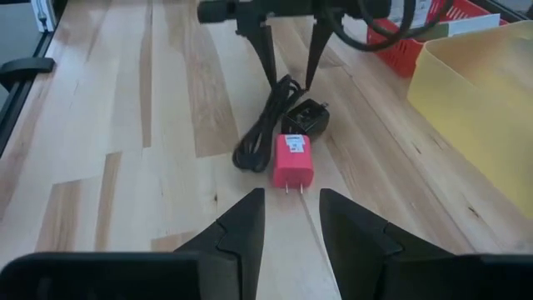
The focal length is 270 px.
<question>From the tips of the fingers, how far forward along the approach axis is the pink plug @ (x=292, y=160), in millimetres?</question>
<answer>Around 117 millimetres.</answer>
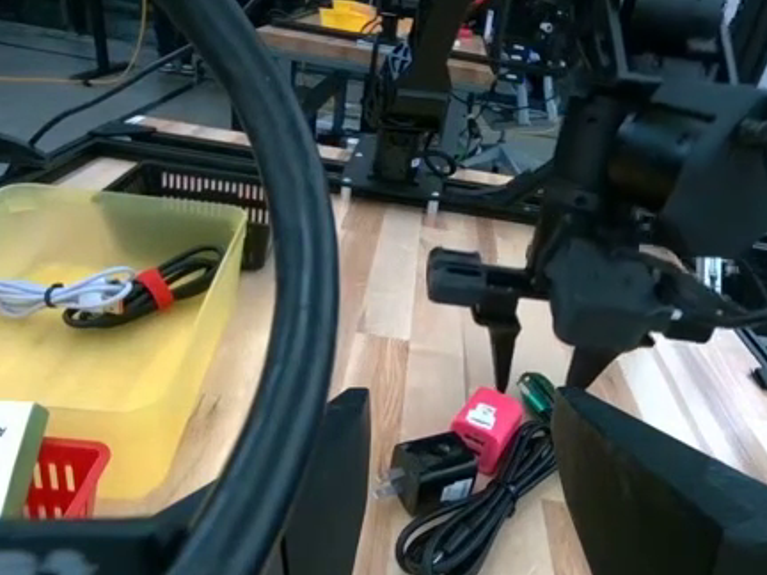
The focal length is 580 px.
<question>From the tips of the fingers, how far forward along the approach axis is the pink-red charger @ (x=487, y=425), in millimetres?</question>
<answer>Around 205 millimetres.</answer>
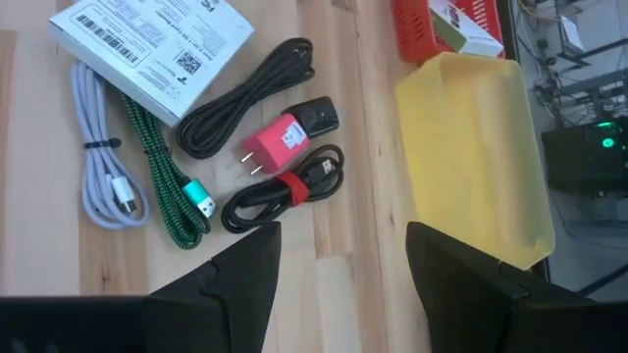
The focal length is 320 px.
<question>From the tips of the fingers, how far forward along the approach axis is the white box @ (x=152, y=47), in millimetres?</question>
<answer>Around 128 millimetres.</answer>
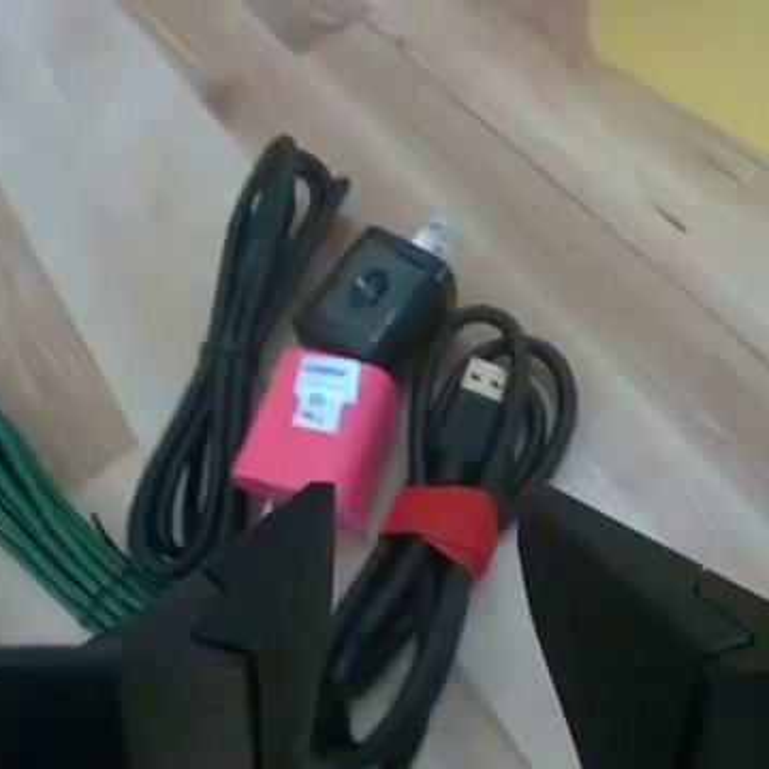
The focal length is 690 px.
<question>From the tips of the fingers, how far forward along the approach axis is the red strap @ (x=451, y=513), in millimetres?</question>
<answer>Around 51 millimetres.</answer>
